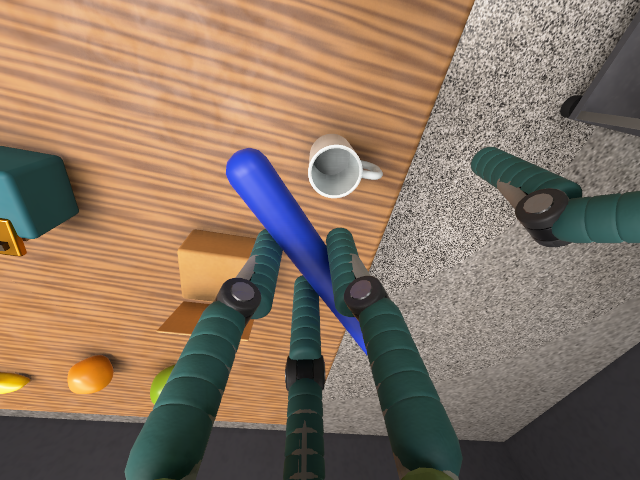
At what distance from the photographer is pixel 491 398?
2.554 meters

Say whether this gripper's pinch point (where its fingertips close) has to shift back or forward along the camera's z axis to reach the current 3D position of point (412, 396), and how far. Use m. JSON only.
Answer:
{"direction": "back", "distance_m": 0.072}

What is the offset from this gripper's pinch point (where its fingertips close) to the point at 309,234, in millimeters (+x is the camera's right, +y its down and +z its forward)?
(3, -17, -13)

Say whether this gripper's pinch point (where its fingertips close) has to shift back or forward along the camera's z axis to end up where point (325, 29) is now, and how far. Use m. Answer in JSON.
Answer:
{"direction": "forward", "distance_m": 0.193}

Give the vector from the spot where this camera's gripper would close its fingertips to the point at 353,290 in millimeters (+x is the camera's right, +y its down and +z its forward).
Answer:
(19, 3, -41)

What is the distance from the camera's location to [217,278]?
44.1 centimetres

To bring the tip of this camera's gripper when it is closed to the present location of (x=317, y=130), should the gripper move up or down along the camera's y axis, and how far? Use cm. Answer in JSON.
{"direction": "up", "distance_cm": 17.7}

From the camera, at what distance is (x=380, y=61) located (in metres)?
0.341

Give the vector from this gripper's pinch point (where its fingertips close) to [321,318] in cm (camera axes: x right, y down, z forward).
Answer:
(1.1, 17.0, 47.7)

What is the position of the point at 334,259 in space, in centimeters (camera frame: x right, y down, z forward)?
(0.6, 0.8, 11.0)

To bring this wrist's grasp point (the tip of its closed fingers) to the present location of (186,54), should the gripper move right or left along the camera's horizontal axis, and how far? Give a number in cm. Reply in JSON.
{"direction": "left", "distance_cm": 16.3}

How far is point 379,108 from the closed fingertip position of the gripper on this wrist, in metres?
0.329

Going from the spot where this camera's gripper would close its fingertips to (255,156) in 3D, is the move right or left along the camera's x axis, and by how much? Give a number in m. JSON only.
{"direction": "left", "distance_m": 0.017}

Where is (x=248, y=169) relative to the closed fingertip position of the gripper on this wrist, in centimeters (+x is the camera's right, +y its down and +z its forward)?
(-1.9, -4.0, -3.2)

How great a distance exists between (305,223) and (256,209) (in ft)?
0.072

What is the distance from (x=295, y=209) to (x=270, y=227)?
13mm

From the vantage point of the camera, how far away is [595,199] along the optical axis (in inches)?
2.87

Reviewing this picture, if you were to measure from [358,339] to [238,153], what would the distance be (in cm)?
12.0

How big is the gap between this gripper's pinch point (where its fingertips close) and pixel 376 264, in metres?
1.517

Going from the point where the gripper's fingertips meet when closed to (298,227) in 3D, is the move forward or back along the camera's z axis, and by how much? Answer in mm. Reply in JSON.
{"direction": "back", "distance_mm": 17}
